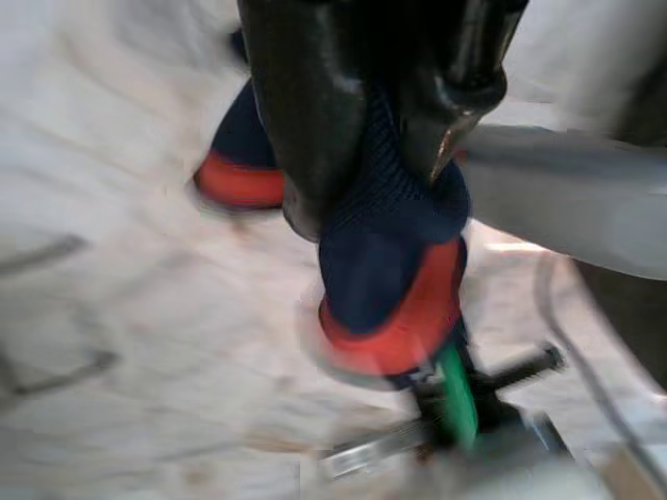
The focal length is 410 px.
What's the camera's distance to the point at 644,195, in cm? approximately 22.7 centimeters
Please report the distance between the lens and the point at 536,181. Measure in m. approximately 0.284 meters
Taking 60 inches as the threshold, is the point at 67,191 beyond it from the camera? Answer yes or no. no
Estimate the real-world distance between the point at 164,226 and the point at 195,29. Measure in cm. approximately 42.1 centimeters
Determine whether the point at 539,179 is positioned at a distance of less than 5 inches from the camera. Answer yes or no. no
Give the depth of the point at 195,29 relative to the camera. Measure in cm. approximately 71.8 centimeters
